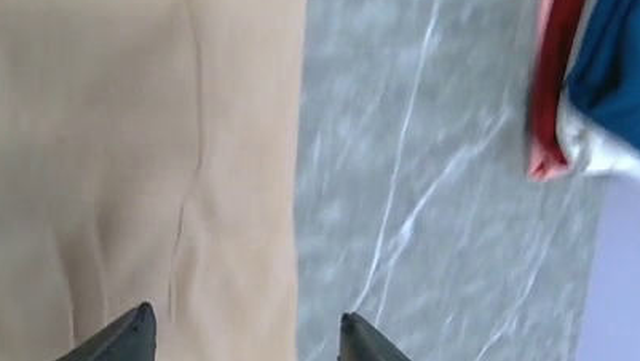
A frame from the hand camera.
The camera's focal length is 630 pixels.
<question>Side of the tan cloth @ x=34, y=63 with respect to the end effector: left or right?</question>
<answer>Left</answer>
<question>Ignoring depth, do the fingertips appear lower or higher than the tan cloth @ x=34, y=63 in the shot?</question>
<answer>Lower</answer>
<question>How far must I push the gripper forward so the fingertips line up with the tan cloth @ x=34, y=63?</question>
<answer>10.6 cm</answer>
